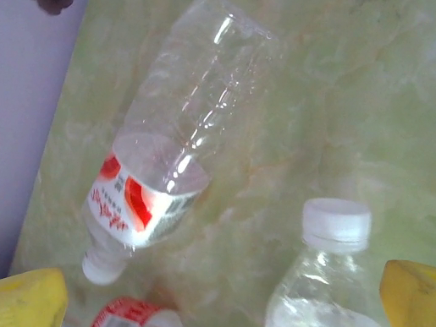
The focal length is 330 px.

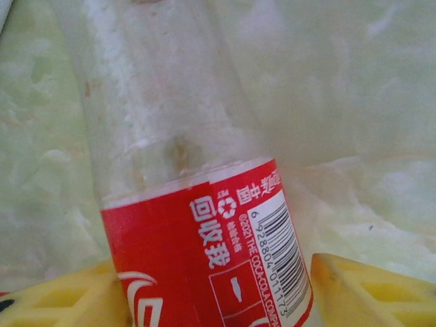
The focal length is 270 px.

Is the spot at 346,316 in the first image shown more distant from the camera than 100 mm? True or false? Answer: True.
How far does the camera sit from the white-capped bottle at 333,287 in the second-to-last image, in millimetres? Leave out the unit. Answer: 198
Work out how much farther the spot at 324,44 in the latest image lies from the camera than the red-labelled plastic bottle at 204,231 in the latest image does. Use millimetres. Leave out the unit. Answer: 52
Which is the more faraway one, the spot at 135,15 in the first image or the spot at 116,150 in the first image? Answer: spot at 135,15 in the first image
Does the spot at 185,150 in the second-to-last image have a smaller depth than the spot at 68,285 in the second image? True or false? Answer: False.
